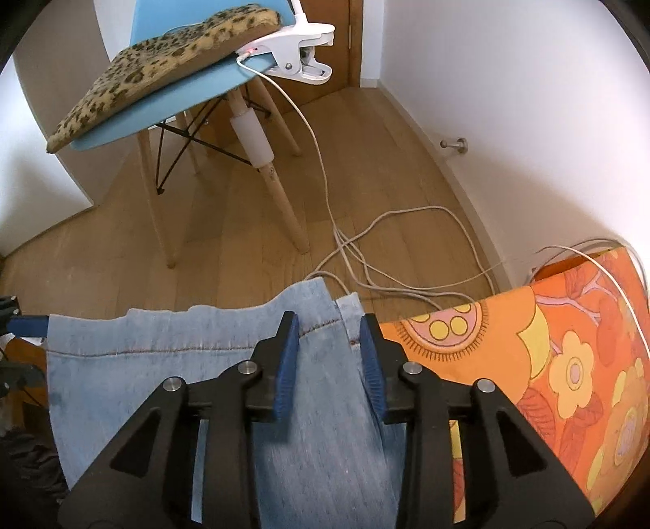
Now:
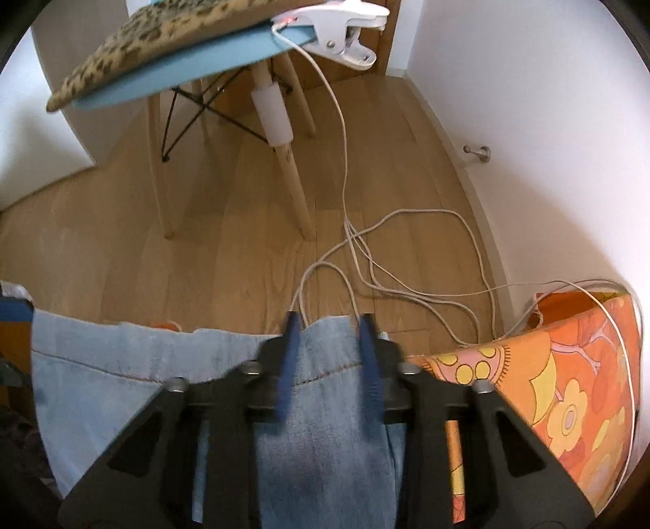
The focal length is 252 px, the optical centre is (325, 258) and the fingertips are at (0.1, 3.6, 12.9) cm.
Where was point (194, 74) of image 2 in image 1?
[177, 108]
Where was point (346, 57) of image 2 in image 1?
[304, 75]
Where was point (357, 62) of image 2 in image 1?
[314, 78]
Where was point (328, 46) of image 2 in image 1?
[287, 68]
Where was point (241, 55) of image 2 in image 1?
[214, 87]
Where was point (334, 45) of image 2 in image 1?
[291, 67]
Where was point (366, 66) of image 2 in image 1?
[322, 80]
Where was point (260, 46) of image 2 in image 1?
[229, 77]
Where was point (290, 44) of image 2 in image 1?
[253, 71]
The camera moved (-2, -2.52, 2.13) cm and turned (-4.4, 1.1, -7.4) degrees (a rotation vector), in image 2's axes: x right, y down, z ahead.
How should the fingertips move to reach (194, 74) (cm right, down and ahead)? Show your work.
In image 1: (177, 108)
Lens distortion: too large to triangulate
Depth by eye ≈ 16.5 cm
Right of the camera ≈ -12.4 cm
Down from the camera ≈ -17.3 cm
From the fingertips = (right, down, depth) − fingertips = (-12.4, -17.3, 16.5) − (0.1, 3.6, 12.9) = (-12.5, -20.9, 3.6) cm
If I closed now, would that point be between the fingertips? no
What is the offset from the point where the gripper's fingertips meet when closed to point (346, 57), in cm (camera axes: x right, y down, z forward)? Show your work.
In image 1: (304, 75)
Lens distortion: too large to triangulate
Depth by eye ≈ 17.9 cm
Right of the camera ≈ 2.0 cm
Down from the camera ≈ -18.7 cm
From the fingertips = (right, down, depth) − fingertips = (2.0, -18.7, 17.9) − (0.1, 3.6, 12.9) = (1.9, -22.3, 5.0) cm
If I closed now, would that point be between the fingertips? no
